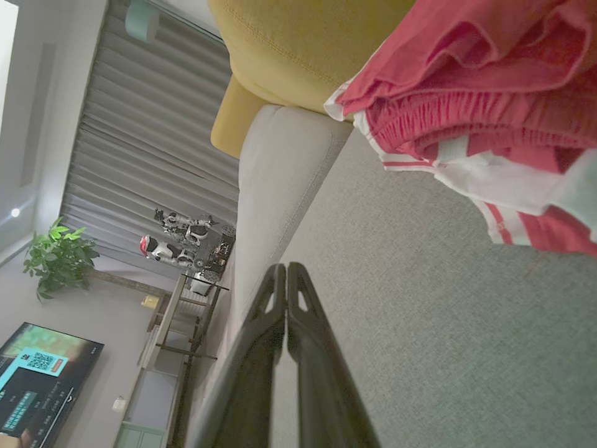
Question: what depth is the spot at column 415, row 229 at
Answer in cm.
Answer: The spot at column 415, row 229 sits about 22.5 centimetres away.

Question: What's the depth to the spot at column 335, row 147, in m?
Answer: Depth: 0.656 metres.

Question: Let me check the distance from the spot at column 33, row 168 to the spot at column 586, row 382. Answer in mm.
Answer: Close to 4586 millimetres.

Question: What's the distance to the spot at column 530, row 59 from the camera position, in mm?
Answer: About 103 millimetres.

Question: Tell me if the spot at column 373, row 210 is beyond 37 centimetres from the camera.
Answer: No

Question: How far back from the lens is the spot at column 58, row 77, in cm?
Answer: Looks like 320.4 centimetres.

